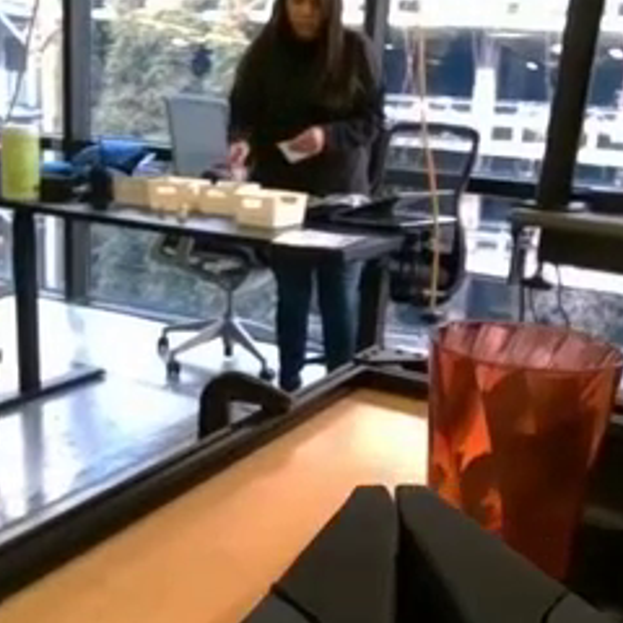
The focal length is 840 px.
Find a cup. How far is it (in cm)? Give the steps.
Location: (528, 377)
Edge pixels: (433, 418), (593, 462)
Size in the image = √((593 − 433)² + (462 − 418)²) = 166 px
Physical size ≈ 7.6 cm
Distance from the camera = focal length × physical size ÷ size in the image = 840 × 7.6 ÷ 166 = 38.5 cm
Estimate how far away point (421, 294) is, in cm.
291.0
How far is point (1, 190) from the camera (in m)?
2.69
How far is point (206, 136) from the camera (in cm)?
344.8
